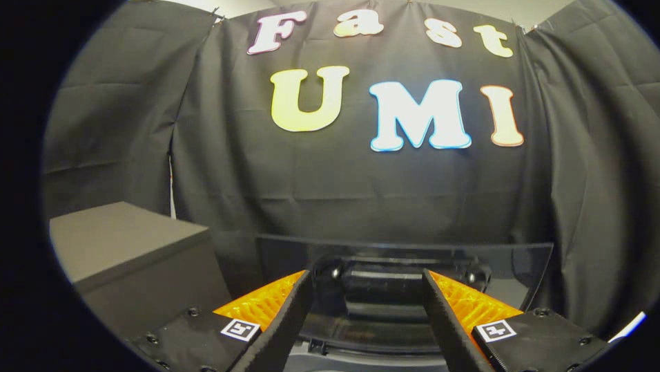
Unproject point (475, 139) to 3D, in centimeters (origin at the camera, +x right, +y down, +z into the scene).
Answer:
(51.2, -19.7, 67.2)

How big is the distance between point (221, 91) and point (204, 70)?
0.212 metres

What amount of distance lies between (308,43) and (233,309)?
1099 mm

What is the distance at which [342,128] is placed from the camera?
2.618ft

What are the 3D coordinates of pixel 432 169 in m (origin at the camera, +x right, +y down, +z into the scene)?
(0.344, -0.067, 0.706)

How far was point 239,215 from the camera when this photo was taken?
0.865 m

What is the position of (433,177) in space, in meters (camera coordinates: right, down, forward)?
(0.346, -0.034, 0.705)

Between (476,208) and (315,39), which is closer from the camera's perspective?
(476,208)

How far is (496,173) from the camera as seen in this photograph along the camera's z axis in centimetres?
65.8

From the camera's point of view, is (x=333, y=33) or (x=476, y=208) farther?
(x=333, y=33)

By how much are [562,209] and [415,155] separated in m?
0.594

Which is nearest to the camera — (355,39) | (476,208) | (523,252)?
(523,252)

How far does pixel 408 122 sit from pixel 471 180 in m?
0.330

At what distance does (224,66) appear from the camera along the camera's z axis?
851mm

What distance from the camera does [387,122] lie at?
0.748 m

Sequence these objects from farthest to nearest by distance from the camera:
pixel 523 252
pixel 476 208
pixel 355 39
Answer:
pixel 355 39 → pixel 476 208 → pixel 523 252

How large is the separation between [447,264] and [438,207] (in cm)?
57.3

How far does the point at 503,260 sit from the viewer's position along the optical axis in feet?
0.550

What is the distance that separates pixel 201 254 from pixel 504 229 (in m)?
0.928

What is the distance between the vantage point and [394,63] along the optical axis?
74.7cm

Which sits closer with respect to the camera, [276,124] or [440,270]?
[440,270]

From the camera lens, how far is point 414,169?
72.2cm

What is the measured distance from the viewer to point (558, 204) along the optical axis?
18.42 inches
